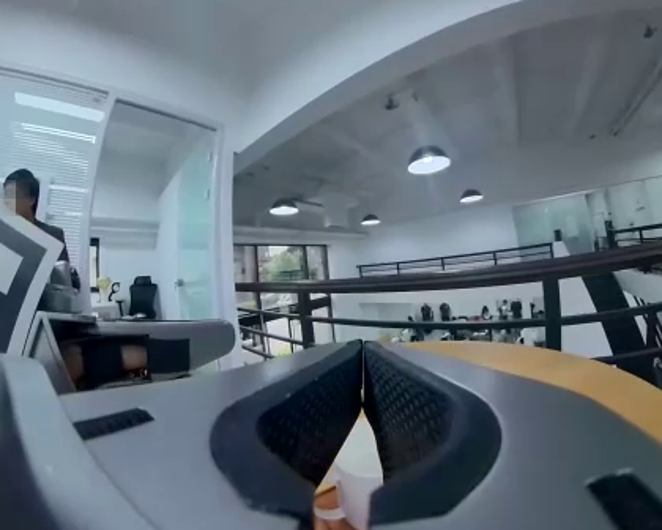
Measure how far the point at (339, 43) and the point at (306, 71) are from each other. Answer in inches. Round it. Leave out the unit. 12
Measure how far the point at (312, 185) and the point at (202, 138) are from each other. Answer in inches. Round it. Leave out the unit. 151
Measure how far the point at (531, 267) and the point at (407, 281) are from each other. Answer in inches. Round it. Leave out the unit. 20
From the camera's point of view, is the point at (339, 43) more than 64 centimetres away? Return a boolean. True
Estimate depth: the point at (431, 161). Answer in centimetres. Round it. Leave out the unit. 231
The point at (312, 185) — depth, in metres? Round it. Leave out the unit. 5.44
